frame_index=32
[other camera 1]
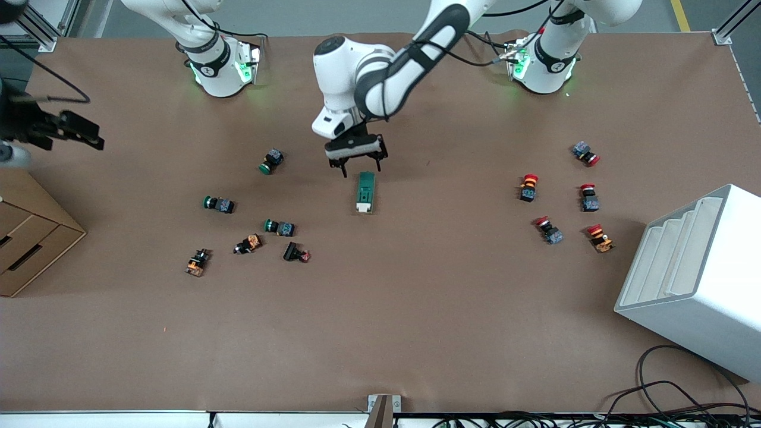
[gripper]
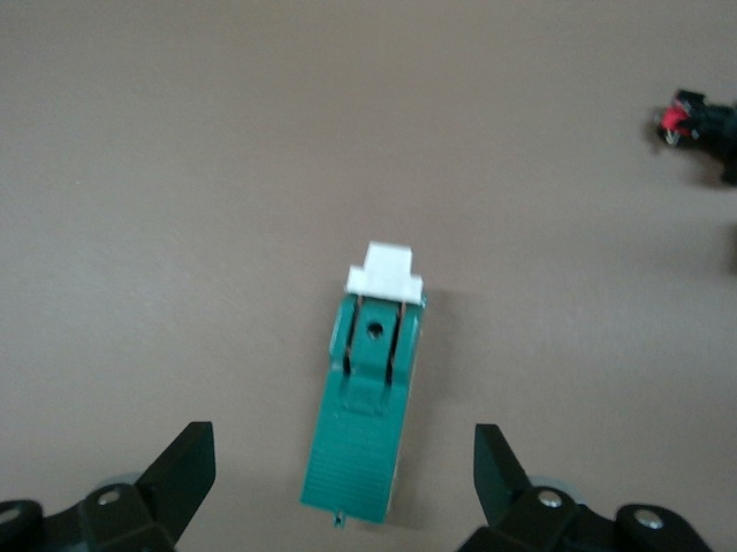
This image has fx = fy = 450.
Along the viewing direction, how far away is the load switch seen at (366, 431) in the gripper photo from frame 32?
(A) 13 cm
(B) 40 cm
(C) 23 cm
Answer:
(C)
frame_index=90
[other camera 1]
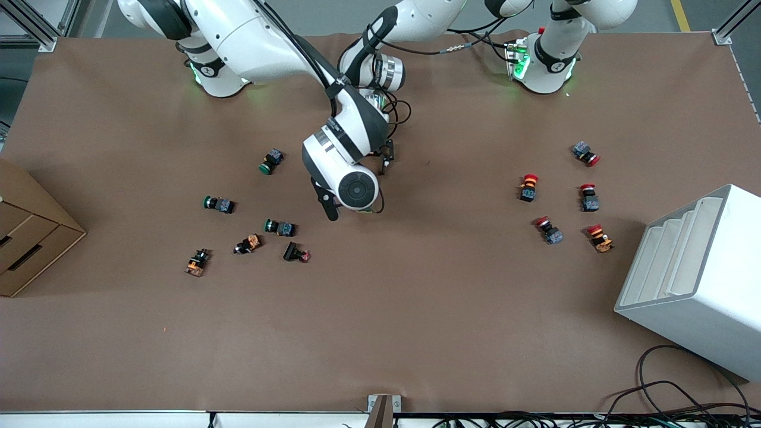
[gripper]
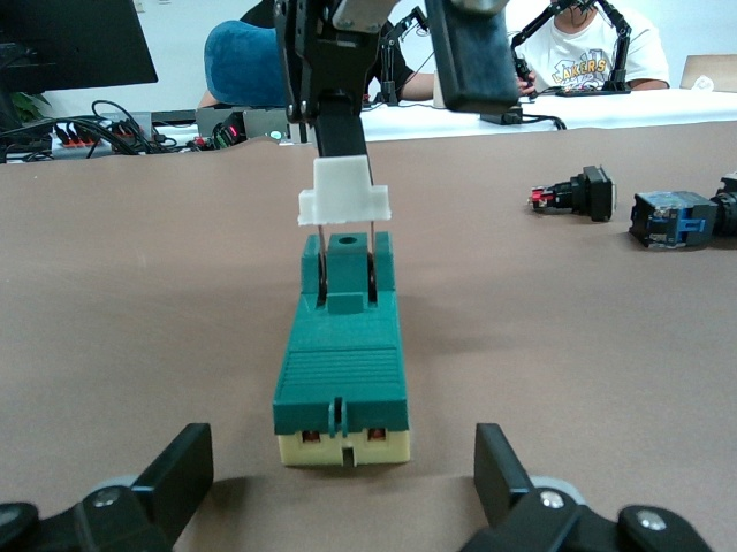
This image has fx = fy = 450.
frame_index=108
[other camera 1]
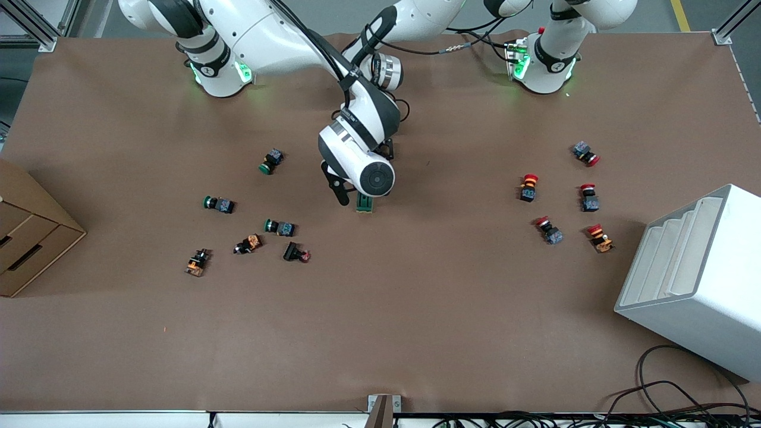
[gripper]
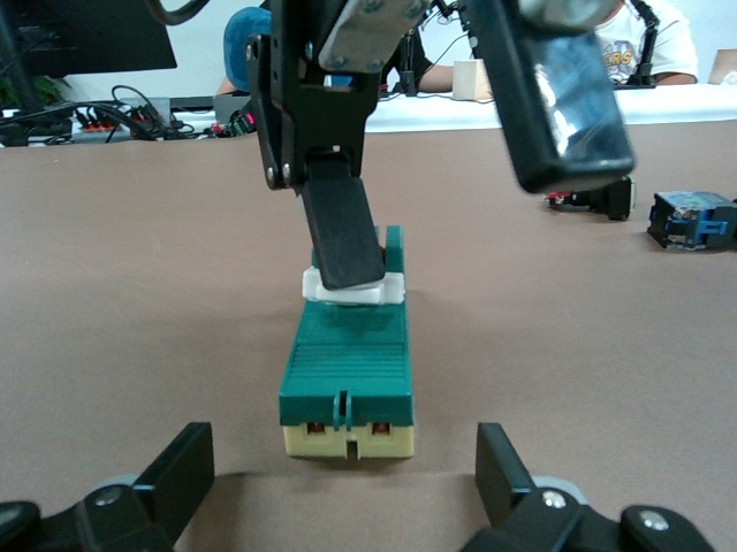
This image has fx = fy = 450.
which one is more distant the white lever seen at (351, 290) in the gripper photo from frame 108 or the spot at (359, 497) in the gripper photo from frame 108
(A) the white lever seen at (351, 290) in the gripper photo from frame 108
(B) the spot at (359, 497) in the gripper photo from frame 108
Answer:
(A)
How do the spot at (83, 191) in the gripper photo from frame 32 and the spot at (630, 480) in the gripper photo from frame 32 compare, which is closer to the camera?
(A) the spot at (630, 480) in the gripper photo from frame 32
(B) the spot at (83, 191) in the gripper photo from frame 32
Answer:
(A)
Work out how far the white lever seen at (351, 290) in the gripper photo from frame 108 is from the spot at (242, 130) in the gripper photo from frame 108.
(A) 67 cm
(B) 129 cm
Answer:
(A)
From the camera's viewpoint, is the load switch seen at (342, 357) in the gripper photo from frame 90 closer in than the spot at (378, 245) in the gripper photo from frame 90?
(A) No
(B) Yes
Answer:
(B)
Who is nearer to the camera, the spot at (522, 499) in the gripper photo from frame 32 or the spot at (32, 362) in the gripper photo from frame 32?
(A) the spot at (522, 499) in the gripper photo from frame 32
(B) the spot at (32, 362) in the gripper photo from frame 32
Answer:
(A)
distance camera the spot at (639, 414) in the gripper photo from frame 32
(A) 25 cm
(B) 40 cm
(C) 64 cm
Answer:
(A)
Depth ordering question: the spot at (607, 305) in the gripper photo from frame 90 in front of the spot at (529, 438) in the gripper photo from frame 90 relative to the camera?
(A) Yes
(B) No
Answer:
(B)
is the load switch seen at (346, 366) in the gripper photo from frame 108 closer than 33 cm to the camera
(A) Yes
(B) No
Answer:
(A)
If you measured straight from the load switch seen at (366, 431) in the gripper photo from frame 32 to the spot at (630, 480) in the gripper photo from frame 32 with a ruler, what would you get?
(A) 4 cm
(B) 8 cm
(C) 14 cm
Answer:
(C)
